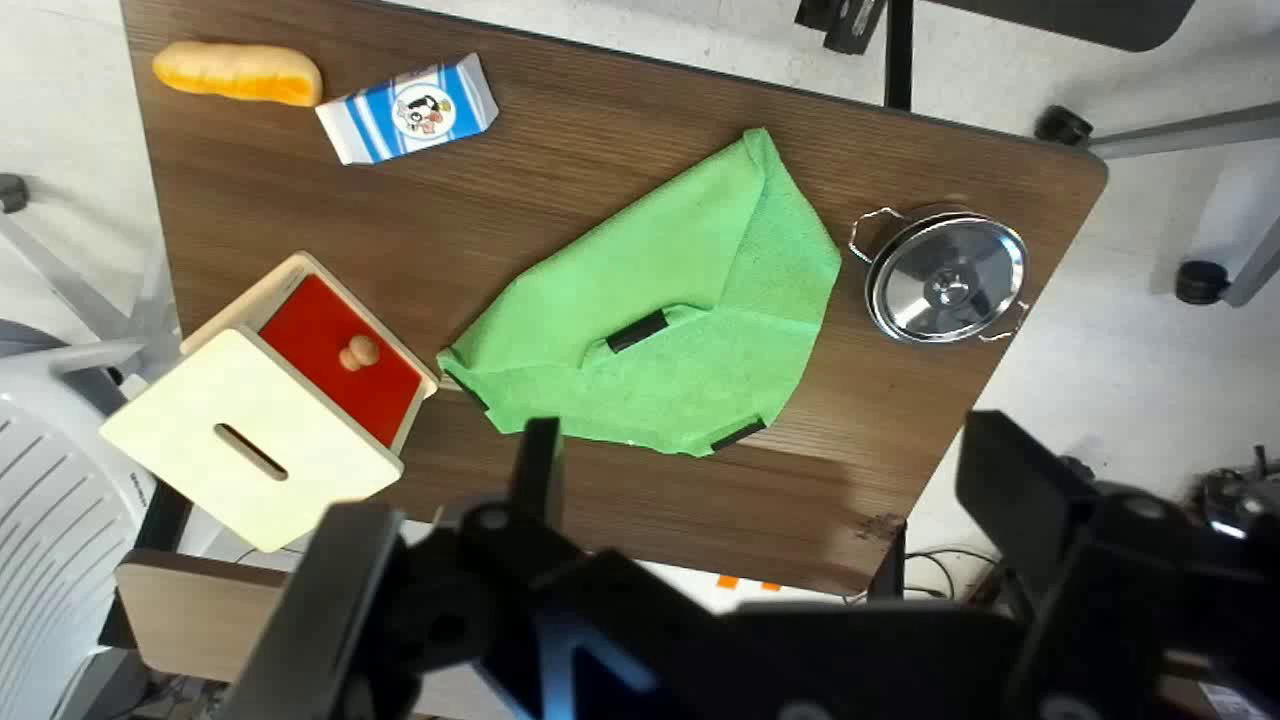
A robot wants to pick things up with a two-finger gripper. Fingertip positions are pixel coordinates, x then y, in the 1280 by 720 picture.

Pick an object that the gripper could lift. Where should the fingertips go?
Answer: [[387, 55], [431, 151]]

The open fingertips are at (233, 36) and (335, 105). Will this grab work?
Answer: No

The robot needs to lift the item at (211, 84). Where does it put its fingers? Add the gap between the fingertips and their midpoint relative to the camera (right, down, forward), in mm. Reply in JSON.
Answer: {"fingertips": [[238, 23], [252, 107]], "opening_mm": 51, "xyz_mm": [-248, -185, 458]}

